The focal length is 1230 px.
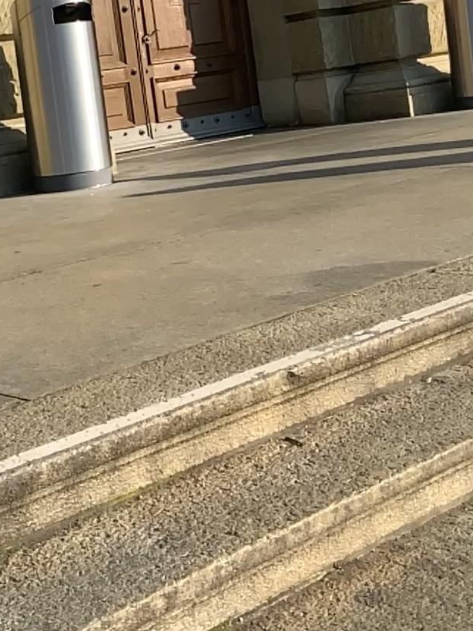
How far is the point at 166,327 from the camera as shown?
3.02 metres

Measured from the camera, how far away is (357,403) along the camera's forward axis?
2.73 m

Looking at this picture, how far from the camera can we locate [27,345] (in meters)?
2.95

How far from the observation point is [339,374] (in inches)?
111

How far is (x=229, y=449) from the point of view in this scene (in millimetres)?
2486

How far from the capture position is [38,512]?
221 cm
